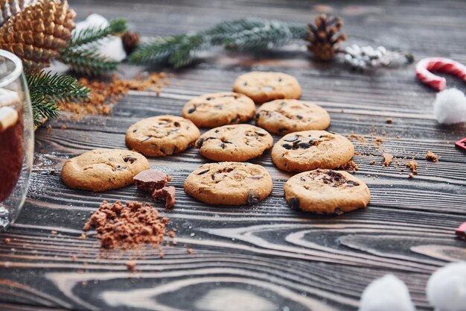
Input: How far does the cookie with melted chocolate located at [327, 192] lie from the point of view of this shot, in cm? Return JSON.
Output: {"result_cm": 53}
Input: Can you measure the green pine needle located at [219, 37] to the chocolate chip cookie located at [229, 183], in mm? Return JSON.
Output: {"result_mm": 265}
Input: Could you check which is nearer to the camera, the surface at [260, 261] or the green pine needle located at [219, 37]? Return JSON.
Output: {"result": "surface at [260, 261]"}
